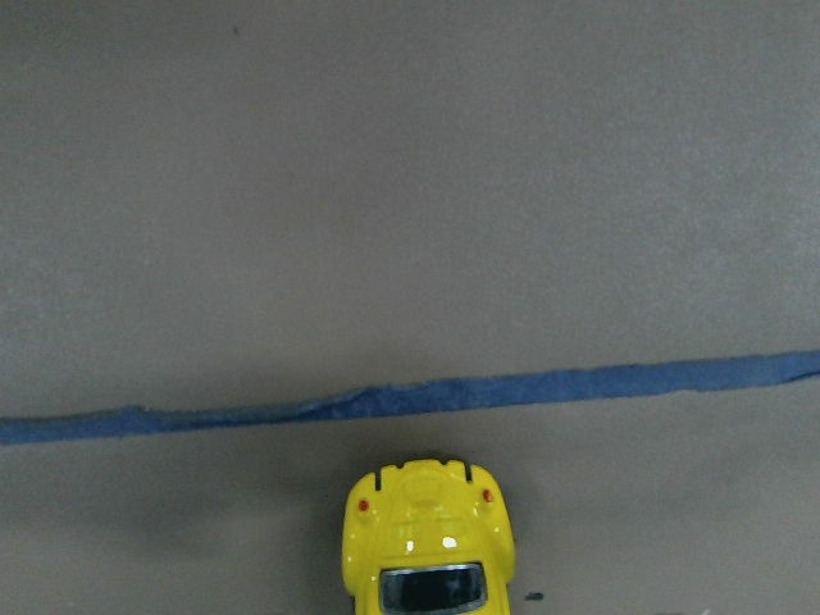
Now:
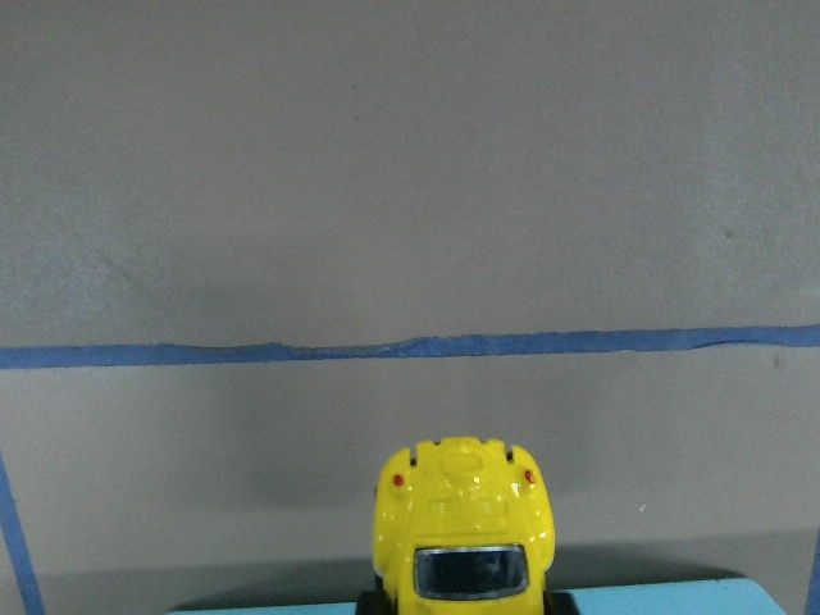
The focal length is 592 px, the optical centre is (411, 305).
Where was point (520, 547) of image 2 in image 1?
moved
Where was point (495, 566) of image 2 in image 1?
moved
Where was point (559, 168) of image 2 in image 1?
[577, 106]
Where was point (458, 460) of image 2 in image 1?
moved
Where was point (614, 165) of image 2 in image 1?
[665, 100]
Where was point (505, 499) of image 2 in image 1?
moved
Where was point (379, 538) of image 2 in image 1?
moved
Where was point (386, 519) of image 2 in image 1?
moved
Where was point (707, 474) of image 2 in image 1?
[796, 560]
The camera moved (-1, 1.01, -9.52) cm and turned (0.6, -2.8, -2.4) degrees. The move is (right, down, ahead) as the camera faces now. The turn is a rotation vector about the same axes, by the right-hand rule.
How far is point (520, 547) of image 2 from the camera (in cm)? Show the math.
In image 1: it moved, so can't triangulate
Depth by eye ~ 13.9 cm
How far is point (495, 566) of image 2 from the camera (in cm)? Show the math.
In image 1: it moved, so can't triangulate
Depth by eye ~ 13.6 cm
